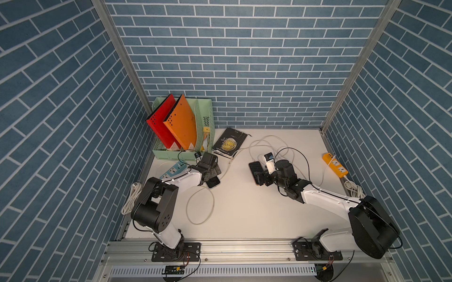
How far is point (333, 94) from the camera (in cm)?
106.6
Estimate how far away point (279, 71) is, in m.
0.94
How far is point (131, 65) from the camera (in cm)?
90.6
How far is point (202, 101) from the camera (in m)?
1.03
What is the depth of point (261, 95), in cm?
105.9
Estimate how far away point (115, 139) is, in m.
0.82
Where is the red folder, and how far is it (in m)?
(155, 121), 0.876 m
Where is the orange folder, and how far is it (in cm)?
(178, 122), 86.6 cm
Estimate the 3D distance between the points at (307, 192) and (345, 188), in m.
0.52
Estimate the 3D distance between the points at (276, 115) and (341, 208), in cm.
79.1
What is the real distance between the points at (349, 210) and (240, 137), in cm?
77.1
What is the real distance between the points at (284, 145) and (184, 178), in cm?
77.1
